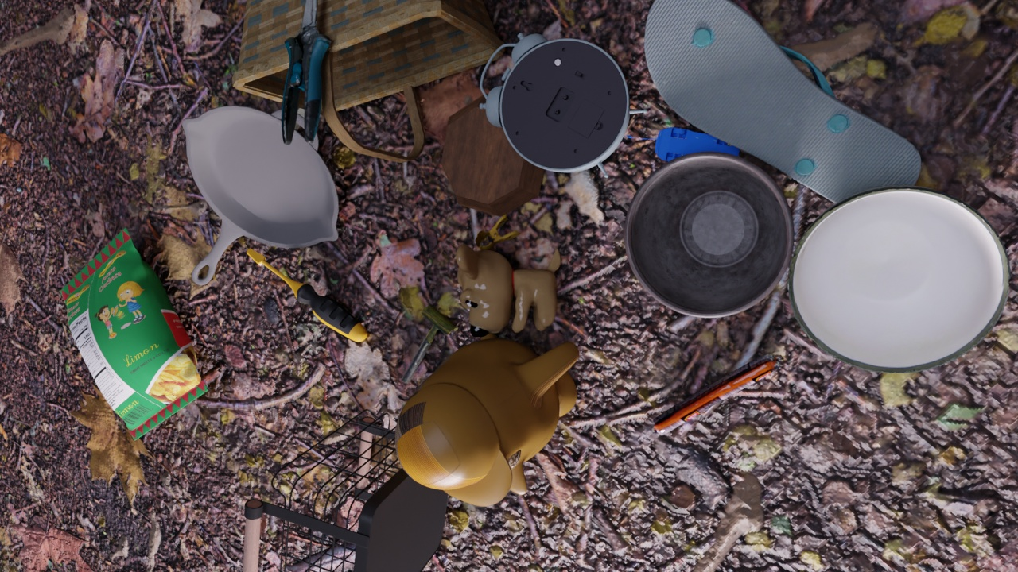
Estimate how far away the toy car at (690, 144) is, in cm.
69.0
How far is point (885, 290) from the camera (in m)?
0.561
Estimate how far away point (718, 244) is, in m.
0.630
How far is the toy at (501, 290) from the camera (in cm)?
76.1
